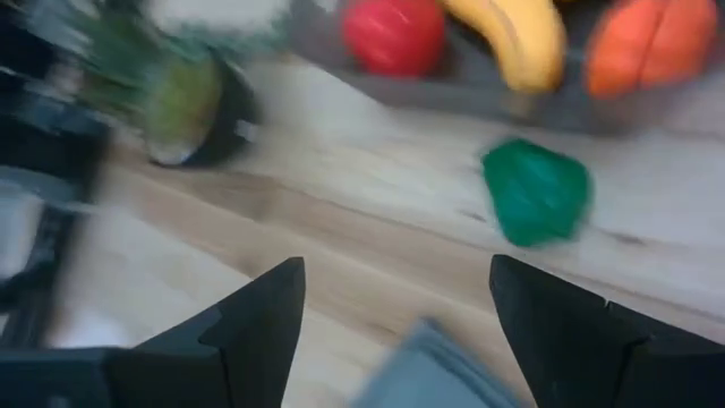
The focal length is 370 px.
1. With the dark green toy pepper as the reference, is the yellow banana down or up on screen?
Up.
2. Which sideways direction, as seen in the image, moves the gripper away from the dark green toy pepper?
Left.
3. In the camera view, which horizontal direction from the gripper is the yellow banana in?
Right.
